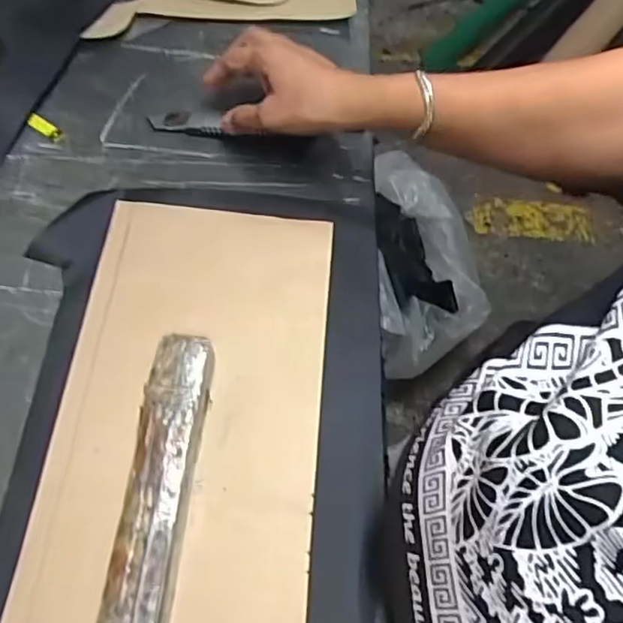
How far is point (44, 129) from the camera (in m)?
0.560
